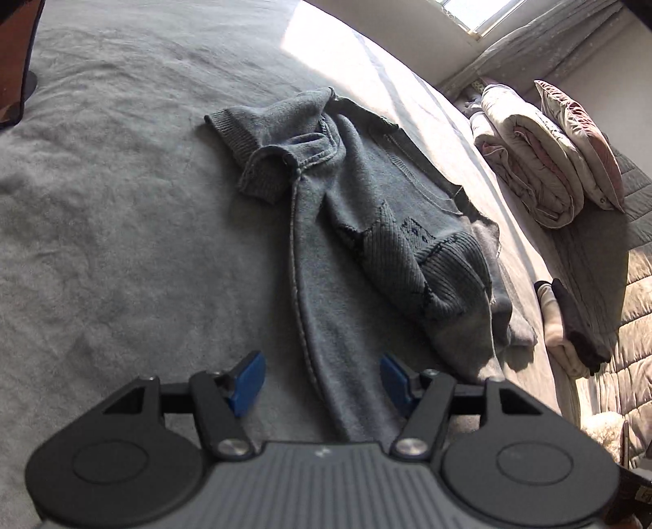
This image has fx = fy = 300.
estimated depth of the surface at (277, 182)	0.206 m
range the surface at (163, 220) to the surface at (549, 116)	1.545 m
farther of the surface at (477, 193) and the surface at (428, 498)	the surface at (477, 193)
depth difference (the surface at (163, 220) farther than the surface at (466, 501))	0.116 m
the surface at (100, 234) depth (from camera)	0.130 m
